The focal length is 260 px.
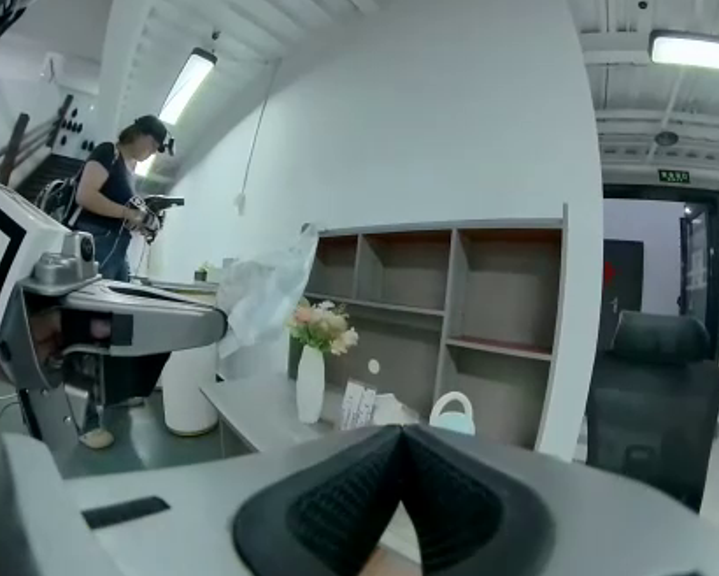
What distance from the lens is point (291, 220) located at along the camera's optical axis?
1.328 meters

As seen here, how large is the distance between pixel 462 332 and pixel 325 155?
1032 millimetres

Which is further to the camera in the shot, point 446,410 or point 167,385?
point 167,385

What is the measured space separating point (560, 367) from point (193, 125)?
442.1 centimetres

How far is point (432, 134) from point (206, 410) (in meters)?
1.602

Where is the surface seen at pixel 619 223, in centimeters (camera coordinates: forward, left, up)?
(232.8, -321.9, 86.3)

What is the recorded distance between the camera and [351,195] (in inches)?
41.40

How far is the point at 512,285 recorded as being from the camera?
0.605 metres

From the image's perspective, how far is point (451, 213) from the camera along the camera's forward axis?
0.749 meters

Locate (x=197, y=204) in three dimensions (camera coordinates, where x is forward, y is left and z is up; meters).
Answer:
(2.702, 1.798, 0.911)

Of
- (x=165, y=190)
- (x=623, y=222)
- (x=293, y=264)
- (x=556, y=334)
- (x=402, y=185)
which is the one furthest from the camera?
(x=165, y=190)

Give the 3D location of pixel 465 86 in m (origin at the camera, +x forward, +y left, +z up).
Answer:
(0.746, -0.341, 0.705)

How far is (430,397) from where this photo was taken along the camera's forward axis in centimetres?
72.8

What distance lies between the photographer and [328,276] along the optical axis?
1.055m

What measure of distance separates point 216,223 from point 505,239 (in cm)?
223.4

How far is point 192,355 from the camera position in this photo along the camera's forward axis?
1.207 meters

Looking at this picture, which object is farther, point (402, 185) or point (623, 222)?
point (623, 222)

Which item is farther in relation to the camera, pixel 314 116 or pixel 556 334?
pixel 314 116

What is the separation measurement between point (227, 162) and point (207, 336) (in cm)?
260.9

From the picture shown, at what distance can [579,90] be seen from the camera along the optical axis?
19.53 inches

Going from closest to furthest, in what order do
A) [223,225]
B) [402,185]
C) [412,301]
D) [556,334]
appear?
[556,334] → [412,301] → [402,185] → [223,225]

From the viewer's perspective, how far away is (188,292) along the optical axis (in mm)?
1139

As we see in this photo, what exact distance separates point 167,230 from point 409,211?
15.289 feet
